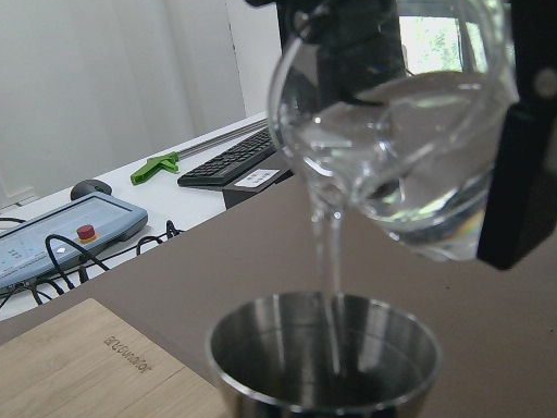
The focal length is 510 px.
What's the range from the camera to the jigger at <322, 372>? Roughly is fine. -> 16 centimetres
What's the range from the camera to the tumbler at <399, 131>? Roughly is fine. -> 16 centimetres
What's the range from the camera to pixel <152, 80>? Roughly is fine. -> 253 centimetres
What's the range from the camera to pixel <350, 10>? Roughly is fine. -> 16 centimetres
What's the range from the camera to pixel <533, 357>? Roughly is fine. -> 38 centimetres
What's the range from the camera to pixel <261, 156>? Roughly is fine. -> 116 centimetres
